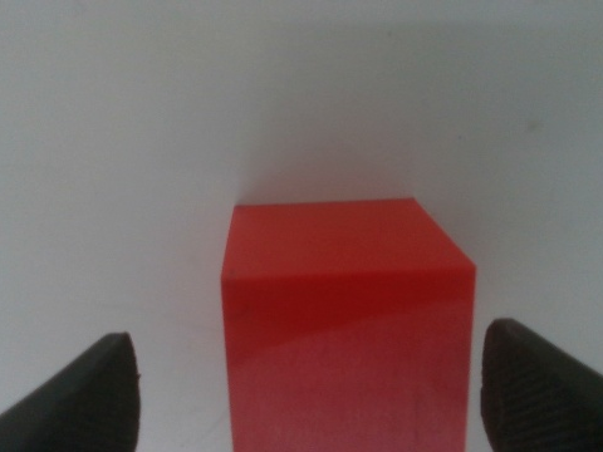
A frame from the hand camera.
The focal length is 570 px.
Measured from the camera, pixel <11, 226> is 6 inches away.
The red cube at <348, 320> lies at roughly 5 inches from the camera.
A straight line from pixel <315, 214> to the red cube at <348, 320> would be 2 inches long.
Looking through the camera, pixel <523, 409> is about 4 inches away.
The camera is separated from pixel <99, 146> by 6 inches.
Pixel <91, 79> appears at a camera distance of 6 inches.
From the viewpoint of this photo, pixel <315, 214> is 6 inches away.
